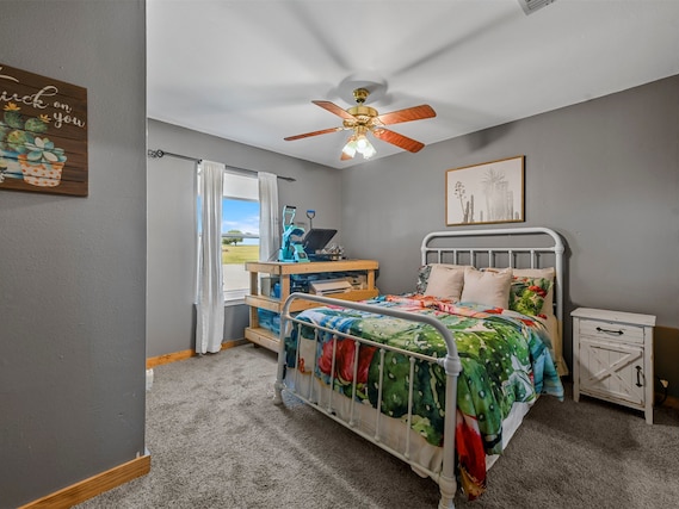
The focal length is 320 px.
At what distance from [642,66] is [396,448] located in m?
2.91

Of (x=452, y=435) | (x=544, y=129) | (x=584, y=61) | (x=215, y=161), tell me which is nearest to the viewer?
(x=452, y=435)

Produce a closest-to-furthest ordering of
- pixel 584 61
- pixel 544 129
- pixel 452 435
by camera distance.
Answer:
pixel 452 435
pixel 584 61
pixel 544 129

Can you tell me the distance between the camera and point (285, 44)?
1941mm

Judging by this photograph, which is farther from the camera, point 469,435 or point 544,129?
point 544,129

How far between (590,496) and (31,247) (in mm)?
2661

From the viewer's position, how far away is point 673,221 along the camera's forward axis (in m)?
2.26

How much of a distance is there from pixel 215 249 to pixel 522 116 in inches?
129

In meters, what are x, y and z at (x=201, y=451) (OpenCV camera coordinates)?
(-0.78, 1.10, 1.79)

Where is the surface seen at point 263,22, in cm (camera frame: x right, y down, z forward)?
(-42, -128, 176)

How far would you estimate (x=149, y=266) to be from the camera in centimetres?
309

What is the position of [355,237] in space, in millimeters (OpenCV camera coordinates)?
(222, -239, 4576)

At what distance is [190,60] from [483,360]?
2519 mm

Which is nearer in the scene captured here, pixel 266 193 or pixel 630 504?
pixel 630 504

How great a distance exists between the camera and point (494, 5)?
1.62 metres

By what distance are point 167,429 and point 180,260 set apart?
5.77 feet

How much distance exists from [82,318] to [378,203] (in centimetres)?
344

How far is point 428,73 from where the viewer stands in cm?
222

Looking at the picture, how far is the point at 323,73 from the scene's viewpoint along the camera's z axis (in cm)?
224

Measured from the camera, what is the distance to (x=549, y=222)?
282 cm

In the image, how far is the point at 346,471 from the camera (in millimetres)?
1624

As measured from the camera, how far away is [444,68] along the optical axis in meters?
2.17
